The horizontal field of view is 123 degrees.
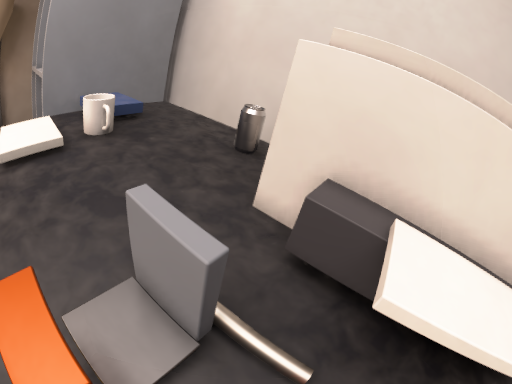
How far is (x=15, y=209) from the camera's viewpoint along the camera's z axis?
22.8 centimetres

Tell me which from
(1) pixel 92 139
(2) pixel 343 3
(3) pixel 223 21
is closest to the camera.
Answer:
(1) pixel 92 139

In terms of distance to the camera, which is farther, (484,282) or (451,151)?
(451,151)

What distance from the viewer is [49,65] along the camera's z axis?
507 mm

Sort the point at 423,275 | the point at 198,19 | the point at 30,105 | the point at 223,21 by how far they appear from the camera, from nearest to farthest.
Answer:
the point at 423,275
the point at 223,21
the point at 198,19
the point at 30,105

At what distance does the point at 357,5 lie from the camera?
1.665ft

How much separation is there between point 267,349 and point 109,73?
1001mm

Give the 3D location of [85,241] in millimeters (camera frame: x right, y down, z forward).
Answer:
(-213, 62, 240)

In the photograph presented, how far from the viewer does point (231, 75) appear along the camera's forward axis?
0.83 metres

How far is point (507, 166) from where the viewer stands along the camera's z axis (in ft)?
0.55

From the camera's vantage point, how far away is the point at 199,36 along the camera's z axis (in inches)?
33.61

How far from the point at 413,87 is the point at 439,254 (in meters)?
0.19

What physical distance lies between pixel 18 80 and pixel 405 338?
3.73 m

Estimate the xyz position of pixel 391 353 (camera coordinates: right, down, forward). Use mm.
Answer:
(157, 188, 200)

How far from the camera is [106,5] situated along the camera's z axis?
549mm

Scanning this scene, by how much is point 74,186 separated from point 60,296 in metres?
0.22

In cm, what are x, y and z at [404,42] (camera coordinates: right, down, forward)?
(41.3, -41.6, 47.9)

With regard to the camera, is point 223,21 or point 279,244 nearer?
point 279,244

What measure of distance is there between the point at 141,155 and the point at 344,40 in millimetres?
438

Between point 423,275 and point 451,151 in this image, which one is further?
point 451,151

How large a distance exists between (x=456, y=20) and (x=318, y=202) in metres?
0.69

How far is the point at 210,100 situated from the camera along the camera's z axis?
3.031ft

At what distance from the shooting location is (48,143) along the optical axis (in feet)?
1.20
